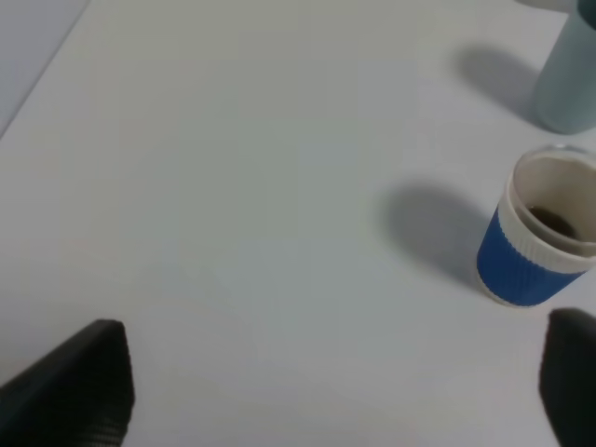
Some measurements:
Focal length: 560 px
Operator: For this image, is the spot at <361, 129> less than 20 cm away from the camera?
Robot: No
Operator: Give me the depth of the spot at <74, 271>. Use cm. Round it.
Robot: 36 cm
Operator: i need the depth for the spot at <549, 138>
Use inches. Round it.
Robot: 18 in
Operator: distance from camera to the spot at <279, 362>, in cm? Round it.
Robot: 33 cm
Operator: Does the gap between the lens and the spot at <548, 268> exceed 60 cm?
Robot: No
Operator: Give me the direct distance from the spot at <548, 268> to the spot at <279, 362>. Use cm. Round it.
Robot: 16 cm
